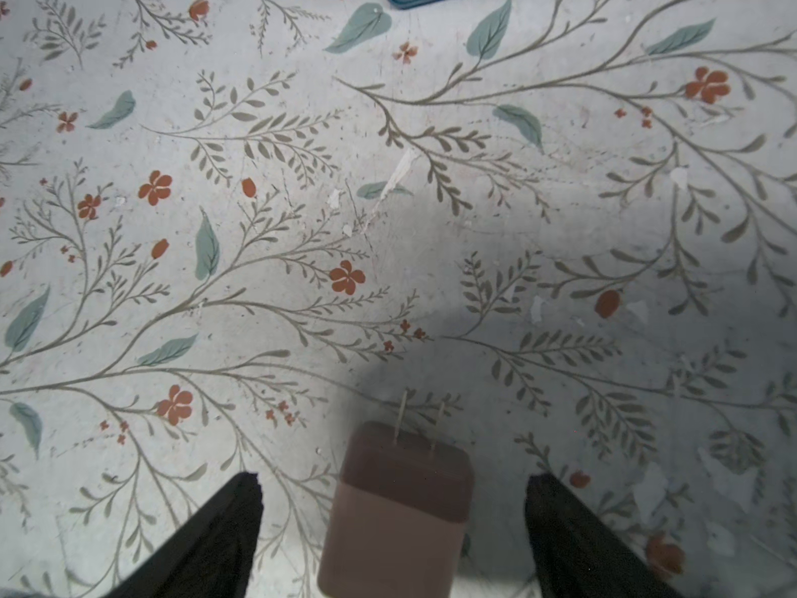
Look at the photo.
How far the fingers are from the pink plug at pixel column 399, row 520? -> About 15 mm
